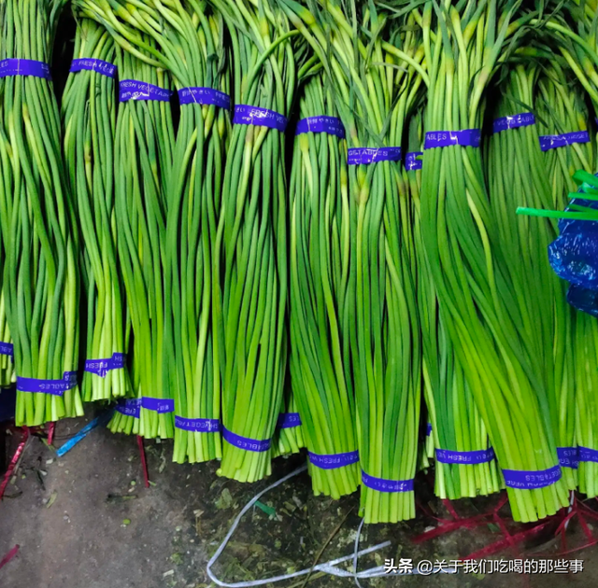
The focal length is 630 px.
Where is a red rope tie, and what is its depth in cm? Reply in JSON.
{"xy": [143, 460], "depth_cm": 86.8}
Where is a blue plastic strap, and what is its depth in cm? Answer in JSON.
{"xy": [532, 478], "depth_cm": 67.3}
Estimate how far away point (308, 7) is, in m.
0.710
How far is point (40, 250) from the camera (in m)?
0.721
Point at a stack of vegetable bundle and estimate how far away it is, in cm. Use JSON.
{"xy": [531, 253], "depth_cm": 71.4}
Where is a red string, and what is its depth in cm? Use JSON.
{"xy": [458, 520], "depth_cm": 86.3}
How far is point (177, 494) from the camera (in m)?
0.866
